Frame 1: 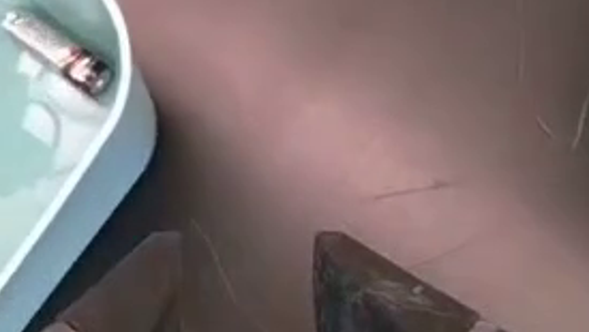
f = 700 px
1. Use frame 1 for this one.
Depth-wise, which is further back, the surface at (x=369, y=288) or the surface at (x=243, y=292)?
The surface at (x=243, y=292)
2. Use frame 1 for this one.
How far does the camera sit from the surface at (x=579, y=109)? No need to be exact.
Approx. 25 cm
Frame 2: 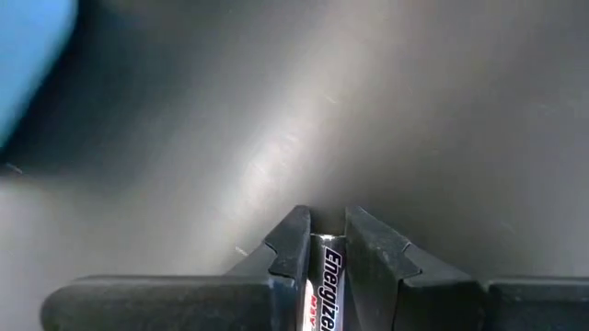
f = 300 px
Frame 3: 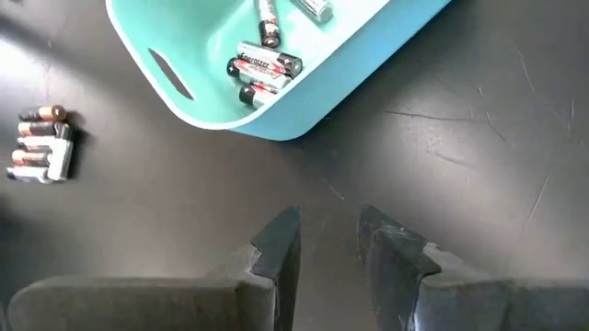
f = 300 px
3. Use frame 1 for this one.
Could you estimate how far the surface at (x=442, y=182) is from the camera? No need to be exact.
Approx. 25 cm
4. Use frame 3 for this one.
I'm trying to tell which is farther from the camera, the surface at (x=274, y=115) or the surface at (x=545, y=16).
The surface at (x=545, y=16)
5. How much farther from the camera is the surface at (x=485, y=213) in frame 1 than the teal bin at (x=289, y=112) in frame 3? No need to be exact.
10 cm
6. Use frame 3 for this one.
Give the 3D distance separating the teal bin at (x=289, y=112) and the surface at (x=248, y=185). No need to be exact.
Approx. 8 cm
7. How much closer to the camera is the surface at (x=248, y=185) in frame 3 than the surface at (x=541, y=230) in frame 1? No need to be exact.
3 cm
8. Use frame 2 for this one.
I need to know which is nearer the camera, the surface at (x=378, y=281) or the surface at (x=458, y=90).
The surface at (x=378, y=281)
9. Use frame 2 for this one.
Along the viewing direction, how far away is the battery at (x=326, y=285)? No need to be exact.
Approx. 10 cm
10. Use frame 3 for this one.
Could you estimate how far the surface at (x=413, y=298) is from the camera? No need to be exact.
Approx. 6 cm
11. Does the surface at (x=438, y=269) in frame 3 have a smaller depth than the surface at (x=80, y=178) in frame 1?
Yep
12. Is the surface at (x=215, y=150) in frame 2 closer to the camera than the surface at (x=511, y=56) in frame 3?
Yep
